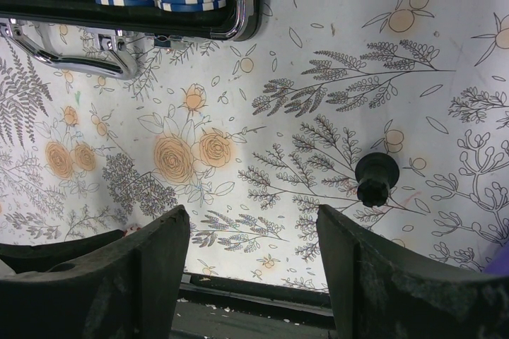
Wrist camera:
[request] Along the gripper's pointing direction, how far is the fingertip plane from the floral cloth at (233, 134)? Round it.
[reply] Roughly 8 cm.
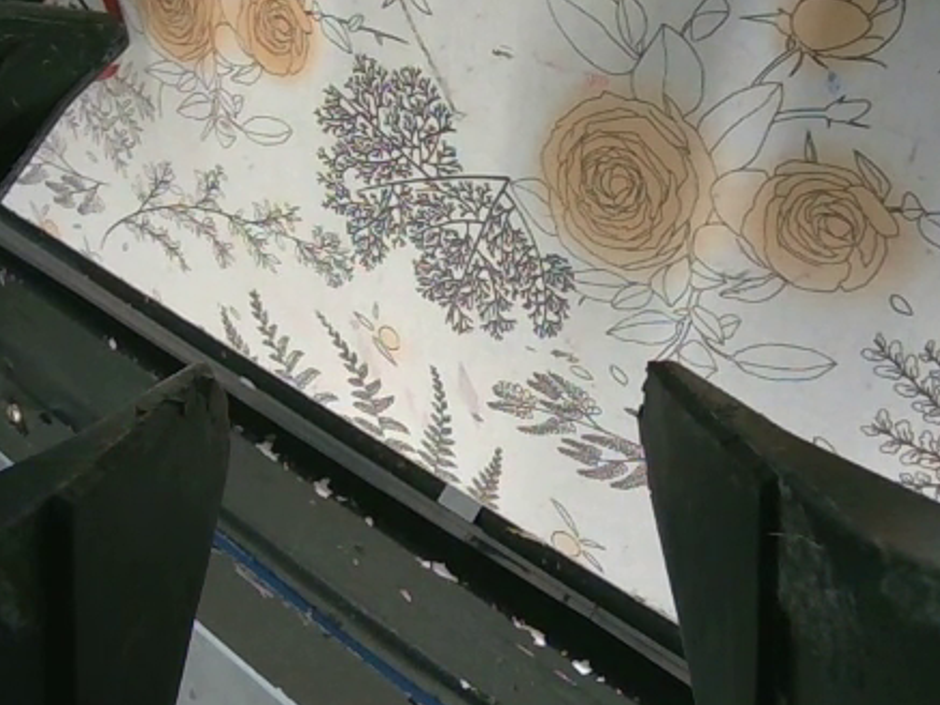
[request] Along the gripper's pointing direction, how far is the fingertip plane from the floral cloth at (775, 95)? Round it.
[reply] Roughly 5 cm.
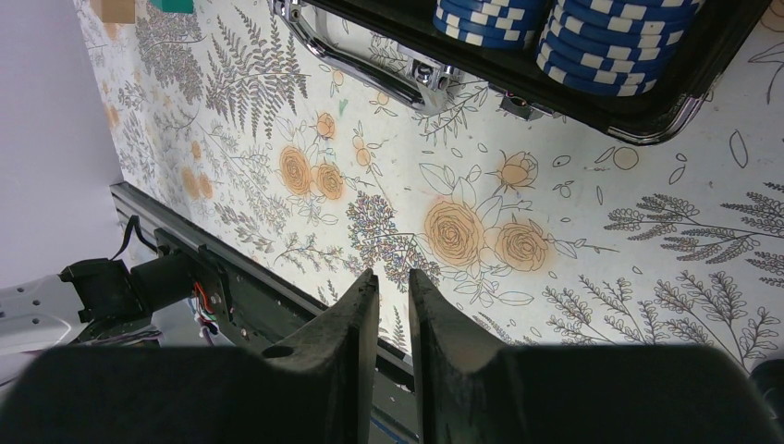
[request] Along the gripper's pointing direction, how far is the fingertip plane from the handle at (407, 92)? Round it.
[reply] Roughly 11 cm.
